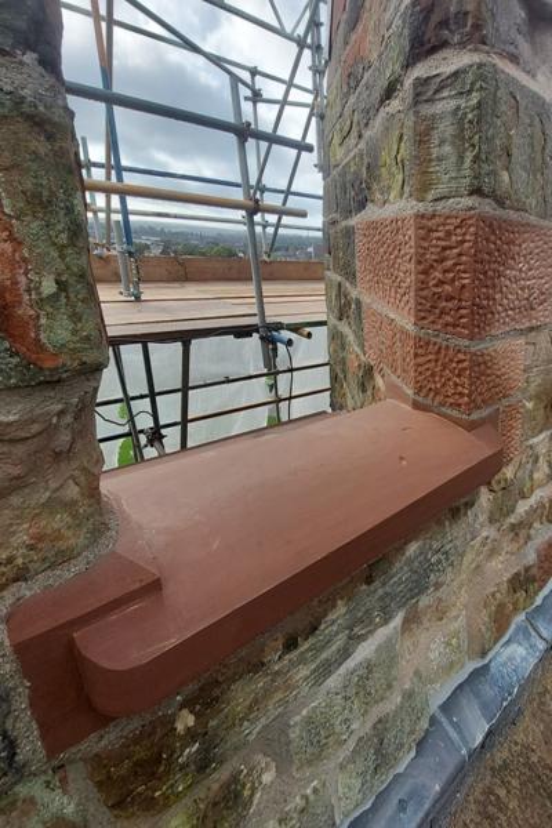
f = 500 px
**Please tell me how long the red sandstone block at (x=443, y=365) is. Measure in metres.**
0.41 m.

**Which is the more faraway one, the new stone sill at (x=232, y=554) or the red sandstone block at (x=443, y=365)?**
The red sandstone block.

